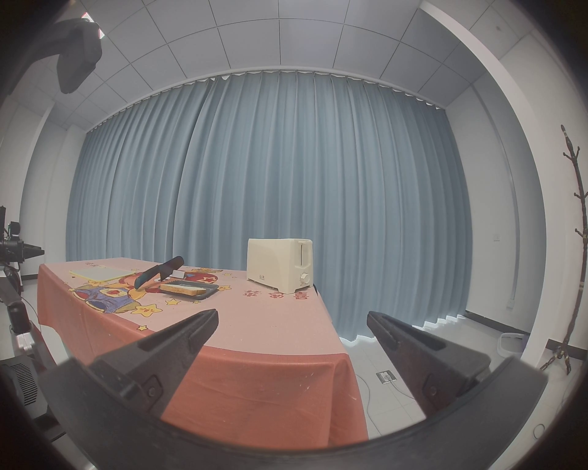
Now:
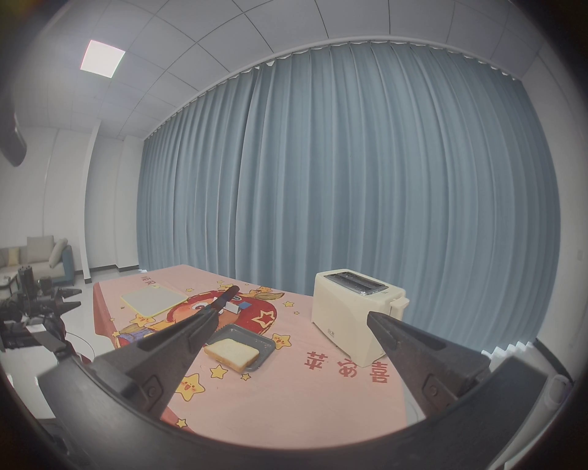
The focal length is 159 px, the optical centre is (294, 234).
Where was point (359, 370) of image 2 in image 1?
[285, 295]
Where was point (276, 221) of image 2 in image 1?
[213, 219]
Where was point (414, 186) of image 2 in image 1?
[331, 191]
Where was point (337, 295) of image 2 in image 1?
[264, 245]
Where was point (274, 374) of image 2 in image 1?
[219, 300]
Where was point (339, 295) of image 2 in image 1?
[265, 244]
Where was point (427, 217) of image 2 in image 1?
[341, 214]
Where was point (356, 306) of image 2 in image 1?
[277, 246]
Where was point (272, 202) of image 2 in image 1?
[211, 202]
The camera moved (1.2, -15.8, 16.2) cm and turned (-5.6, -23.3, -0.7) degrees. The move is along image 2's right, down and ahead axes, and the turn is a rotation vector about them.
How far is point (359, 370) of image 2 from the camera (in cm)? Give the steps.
Same point in image 1: (285, 295)
Lens distortion: too large to triangulate
Estimated depth ≈ 25.6 cm
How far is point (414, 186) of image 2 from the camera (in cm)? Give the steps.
Same point in image 1: (331, 191)
Lens distortion: too large to triangulate
Estimated depth ≈ 84.7 cm
